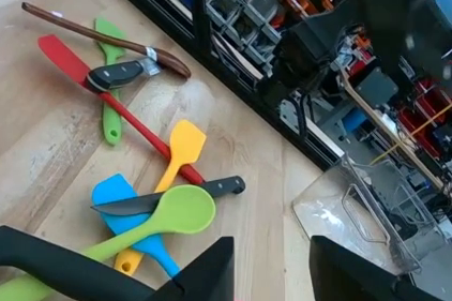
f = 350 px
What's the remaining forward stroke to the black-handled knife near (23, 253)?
That'd be 6.7 centimetres.
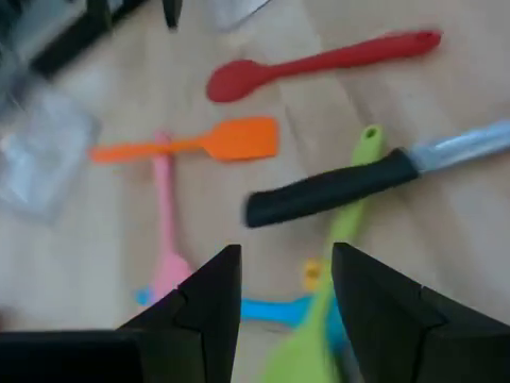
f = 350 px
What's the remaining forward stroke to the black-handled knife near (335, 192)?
That'd be 7.9 centimetres.
